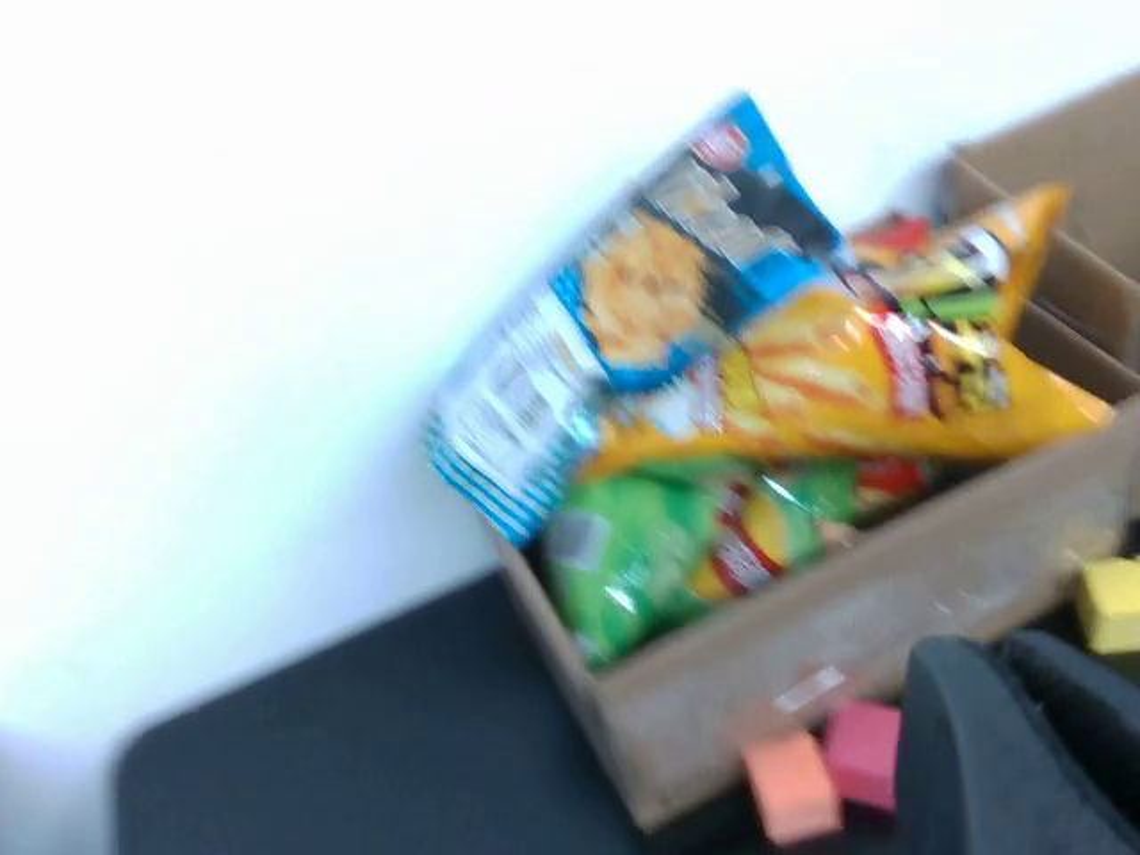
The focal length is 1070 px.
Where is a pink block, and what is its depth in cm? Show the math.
Pixel: (861, 747)
Endpoints: (858, 802), (865, 702)
Size in the image = √((865 - 858)² + (802 - 702)²) = 100 px
Actual size ≈ 5.0 cm
Depth = focal length × actual size / size in the image = 1070 × 5.0 / 100 = 53.5 cm
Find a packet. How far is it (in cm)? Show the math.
Pixel: (718, 239)
Endpoints: (451, 482), (790, 172)
Size in the image = √((790 - 451)² + (482 - 172)²) = 459 px
Actual size ≈ 22.5 cm
Depth = focal length × actual size / size in the image = 1070 × 22.5 / 459 = 52.5 cm
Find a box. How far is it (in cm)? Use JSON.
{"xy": [1082, 143], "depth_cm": 66.2}
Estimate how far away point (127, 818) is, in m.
0.656
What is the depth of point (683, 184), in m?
0.499
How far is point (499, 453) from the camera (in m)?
0.535
